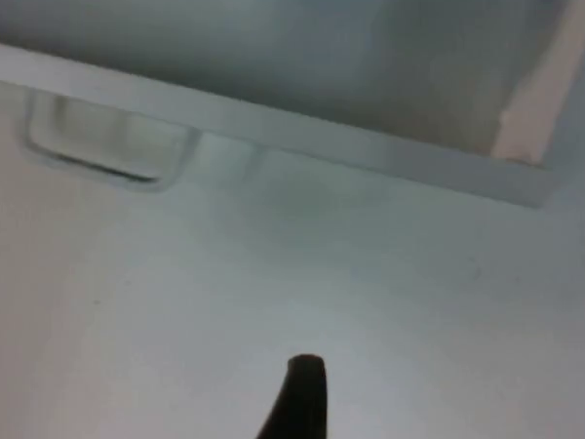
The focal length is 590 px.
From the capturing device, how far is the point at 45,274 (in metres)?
0.275

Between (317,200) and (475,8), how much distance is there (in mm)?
103

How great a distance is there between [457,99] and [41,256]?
199mm

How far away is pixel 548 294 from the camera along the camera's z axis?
0.256 m

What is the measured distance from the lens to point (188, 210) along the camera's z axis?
0.268 metres

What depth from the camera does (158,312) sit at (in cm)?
27.1

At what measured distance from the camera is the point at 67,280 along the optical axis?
27.4 cm

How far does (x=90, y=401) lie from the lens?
27.5 centimetres

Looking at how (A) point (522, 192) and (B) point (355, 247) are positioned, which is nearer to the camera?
(A) point (522, 192)

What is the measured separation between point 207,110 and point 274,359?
0.121m

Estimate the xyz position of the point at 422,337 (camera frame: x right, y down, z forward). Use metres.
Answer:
(0.057, 0.052, 0.261)

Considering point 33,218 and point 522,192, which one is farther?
point 33,218

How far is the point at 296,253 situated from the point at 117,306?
0.087m

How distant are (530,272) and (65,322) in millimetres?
209

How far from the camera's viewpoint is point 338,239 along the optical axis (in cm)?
26.2

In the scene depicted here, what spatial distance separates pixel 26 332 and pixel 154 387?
0.065 meters

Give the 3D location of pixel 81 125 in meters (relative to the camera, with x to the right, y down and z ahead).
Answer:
(-0.095, -0.042, 0.271)

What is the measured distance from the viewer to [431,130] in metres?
0.257

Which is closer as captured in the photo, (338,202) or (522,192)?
(522,192)

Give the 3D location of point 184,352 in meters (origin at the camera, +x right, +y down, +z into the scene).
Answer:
(-0.049, 0.061, 0.271)

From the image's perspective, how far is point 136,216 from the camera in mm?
270
